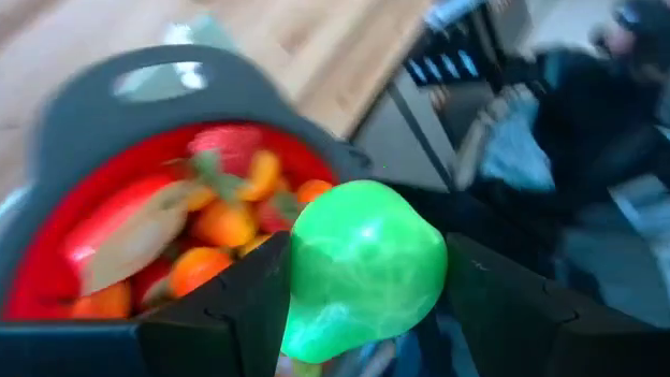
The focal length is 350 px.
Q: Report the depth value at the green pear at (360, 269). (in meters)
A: 0.091 meters
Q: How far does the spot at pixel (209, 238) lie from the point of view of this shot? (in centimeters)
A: 19.3 centimeters
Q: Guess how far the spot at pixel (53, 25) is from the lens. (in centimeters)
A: 28.5 centimeters
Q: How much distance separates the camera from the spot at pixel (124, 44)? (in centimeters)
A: 31.9 centimeters
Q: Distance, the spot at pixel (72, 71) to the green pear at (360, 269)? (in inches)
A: 13.2 inches
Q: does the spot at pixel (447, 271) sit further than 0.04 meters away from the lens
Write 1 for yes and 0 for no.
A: 1
